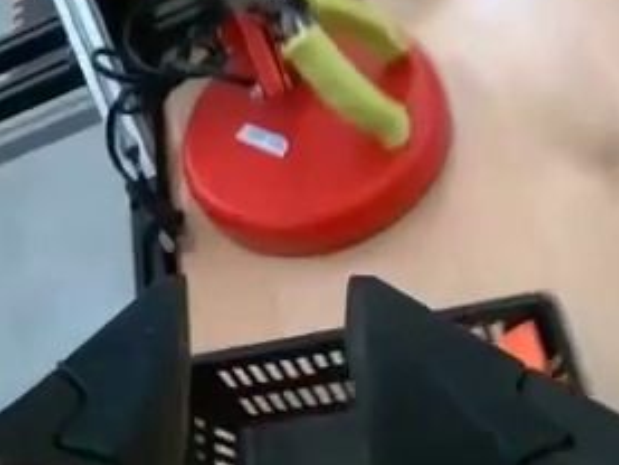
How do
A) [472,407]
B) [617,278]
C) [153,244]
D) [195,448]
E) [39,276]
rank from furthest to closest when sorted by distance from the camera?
[39,276] → [153,244] → [617,278] → [195,448] → [472,407]

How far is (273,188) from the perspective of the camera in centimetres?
37.2

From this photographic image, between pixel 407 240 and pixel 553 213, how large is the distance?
0.066 metres

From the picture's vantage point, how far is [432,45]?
42.1 cm

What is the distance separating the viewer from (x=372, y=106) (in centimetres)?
34.2

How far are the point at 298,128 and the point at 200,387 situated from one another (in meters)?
0.146

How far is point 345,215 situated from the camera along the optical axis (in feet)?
1.177

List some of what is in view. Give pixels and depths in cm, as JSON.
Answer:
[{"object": "red disc", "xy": [313, 144], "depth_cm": 37.5}]

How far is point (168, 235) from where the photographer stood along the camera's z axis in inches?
15.95

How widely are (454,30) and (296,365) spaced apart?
225 millimetres

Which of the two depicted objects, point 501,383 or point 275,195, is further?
point 275,195

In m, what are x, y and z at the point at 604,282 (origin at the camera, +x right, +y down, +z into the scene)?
(0.122, 0.020, 0.326)

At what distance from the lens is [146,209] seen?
1.338 feet

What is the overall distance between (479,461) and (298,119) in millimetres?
324

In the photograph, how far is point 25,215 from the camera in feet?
5.540

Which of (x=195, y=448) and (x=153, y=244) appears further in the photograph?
(x=153, y=244)

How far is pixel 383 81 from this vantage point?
1.246ft

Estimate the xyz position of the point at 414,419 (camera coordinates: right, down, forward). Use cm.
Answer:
(1.1, 2.1, 8.4)
